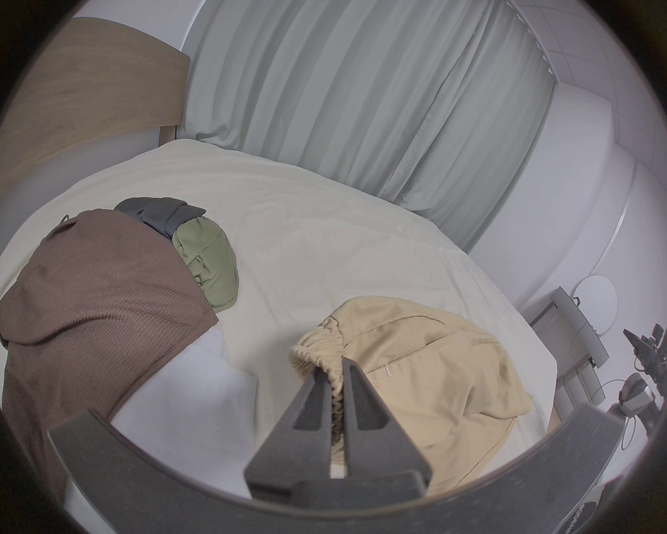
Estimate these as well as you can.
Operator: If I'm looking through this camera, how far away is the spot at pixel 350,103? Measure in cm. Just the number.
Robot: 79.8
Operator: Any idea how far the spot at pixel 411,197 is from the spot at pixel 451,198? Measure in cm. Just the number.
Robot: 43.9
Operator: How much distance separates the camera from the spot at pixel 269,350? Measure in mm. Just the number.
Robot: 177
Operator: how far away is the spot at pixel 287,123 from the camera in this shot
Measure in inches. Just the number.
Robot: 32.2
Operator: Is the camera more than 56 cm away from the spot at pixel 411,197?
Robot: Yep.
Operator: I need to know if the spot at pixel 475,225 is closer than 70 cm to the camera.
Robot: Nope.
